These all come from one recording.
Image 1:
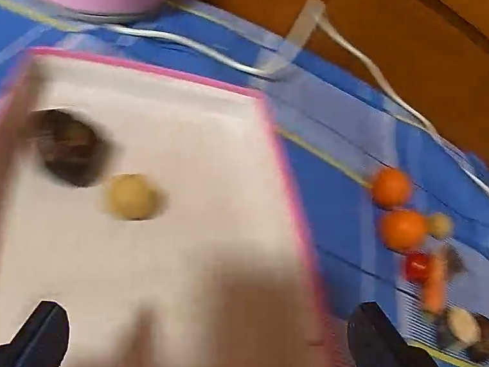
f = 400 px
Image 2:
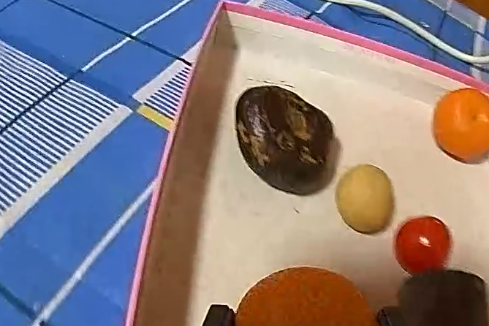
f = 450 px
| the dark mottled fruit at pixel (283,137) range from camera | 17.9 cm |
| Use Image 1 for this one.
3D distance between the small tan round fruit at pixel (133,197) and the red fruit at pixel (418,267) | 23.2 cm |
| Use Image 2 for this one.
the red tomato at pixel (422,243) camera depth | 17.9 cm |
